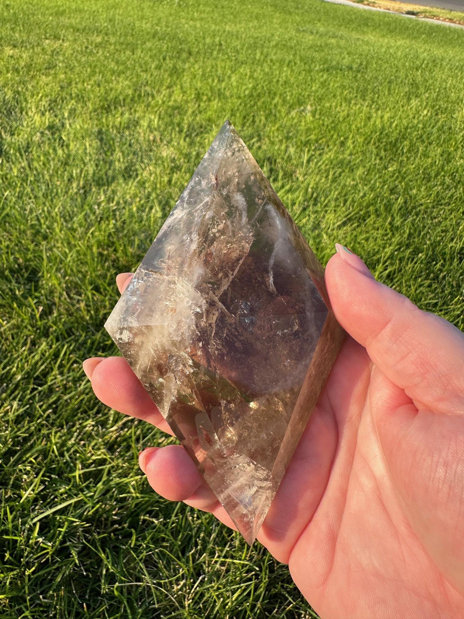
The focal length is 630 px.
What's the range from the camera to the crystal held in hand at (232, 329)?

Roughly 0.176 m.

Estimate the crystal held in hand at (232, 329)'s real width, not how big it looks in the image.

Roughly 0.063 m.

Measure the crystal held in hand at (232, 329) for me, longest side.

Roughly 0.117 m.

